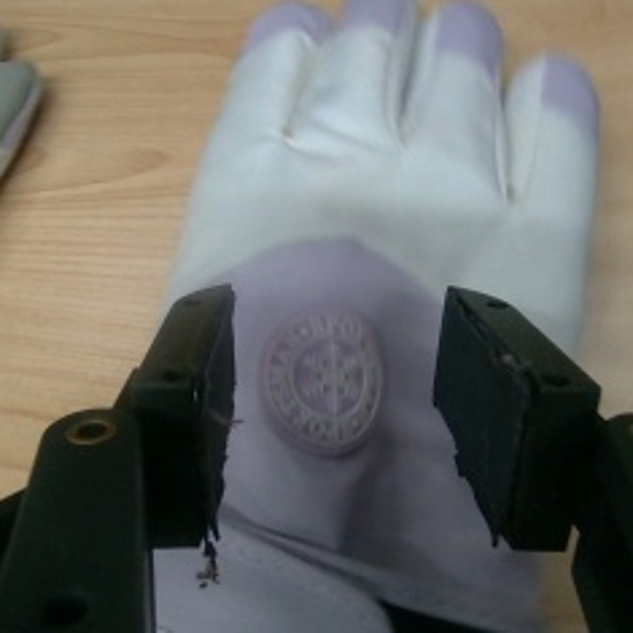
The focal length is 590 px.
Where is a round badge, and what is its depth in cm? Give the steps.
Location: (324, 381)
Endpoints: (321, 313), (321, 451)
Apparent span = 451 - 313 = 138 px
True span ≈ 2.6 cm
Depth = focal length · true span / apparent span = 590 · 2.6 / 138 = 11.1 cm
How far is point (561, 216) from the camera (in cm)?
12.7
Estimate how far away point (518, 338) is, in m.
0.08
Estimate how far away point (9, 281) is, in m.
0.20
